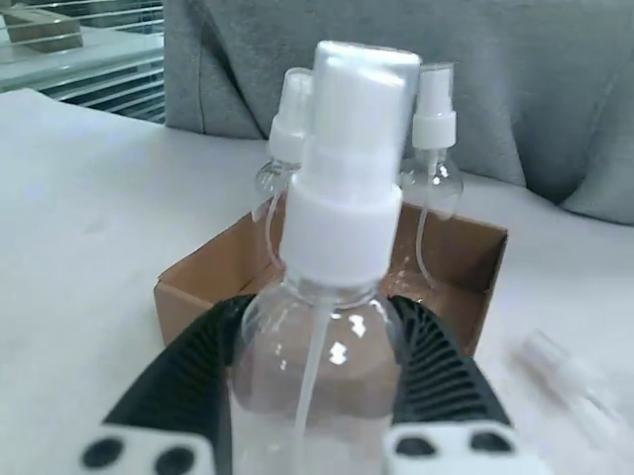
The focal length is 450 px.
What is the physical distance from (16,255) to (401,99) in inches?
15.56

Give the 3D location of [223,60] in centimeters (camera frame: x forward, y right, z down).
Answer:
(53.6, -12.0, -21.2)

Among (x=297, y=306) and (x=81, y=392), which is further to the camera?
(x=81, y=392)

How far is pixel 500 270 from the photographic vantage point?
368 mm

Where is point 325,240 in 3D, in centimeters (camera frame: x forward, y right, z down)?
(9.4, 0.0, 0.1)

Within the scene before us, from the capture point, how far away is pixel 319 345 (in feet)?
0.348

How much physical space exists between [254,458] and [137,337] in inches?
8.72

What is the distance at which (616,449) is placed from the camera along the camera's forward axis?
0.244m

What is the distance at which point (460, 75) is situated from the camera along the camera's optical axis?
0.422 metres

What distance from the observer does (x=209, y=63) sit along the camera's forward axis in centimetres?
54.0

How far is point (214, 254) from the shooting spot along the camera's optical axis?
28.6 centimetres

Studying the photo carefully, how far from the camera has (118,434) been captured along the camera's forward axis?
2.98 inches

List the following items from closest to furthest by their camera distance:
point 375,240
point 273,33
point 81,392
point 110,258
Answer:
point 375,240, point 81,392, point 110,258, point 273,33

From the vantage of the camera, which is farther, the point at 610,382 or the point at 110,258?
the point at 110,258

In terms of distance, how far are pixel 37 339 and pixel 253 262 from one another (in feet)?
0.496

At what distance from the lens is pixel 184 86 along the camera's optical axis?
0.571m

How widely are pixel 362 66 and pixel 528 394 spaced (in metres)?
0.253

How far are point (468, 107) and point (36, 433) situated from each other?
42.7 centimetres

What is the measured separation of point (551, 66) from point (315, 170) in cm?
38.3

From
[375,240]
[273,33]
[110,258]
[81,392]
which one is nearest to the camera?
[375,240]

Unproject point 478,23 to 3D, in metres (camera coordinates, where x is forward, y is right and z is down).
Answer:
(0.388, 0.134, -0.186)

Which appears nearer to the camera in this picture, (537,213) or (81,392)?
(81,392)

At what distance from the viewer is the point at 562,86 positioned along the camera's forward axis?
0.395m
